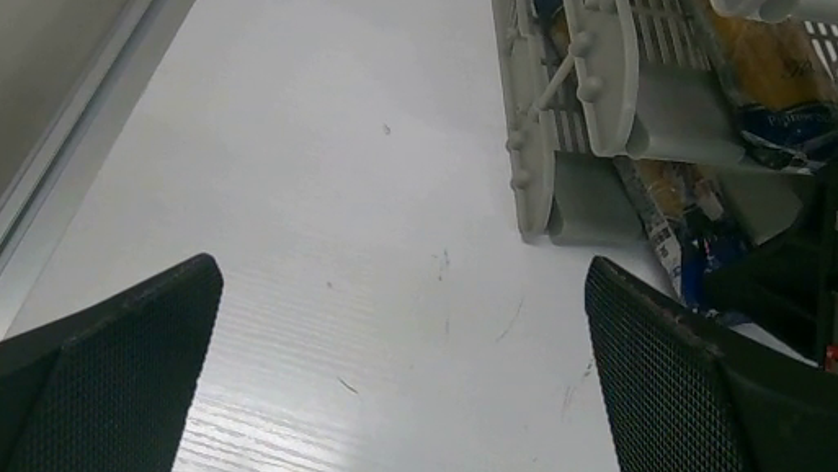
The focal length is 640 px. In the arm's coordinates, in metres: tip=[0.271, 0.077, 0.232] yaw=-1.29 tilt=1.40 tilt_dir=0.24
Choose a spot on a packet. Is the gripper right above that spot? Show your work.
Packet: pixel (686, 247)
Going straight down, the gripper lands at: (320, 427)
Error right in the image: about 0.211 m
Error up in the image: about 0.108 m
Image right, in the arm's axes = (cos(yaw), sin(yaw)) = (cos(-1.29), sin(-1.29)) = (0.277, -0.961)
Image up, in the arm's axes = (-sin(yaw), cos(yaw)) = (0.961, 0.277)
Move = error right * image right + error up * image up = 0.211 * (0.277, -0.961) + 0.108 * (0.961, 0.277) = (0.162, -0.173) m
Goal = tip + move = (0.271, 0.077) + (0.162, -0.173) = (0.433, -0.096) m
Length of the move = sqrt(0.162^2 + (-0.173)^2) = 0.237 m
Lined up (within 0.02 m)? 0.237 >= 0.02, so no
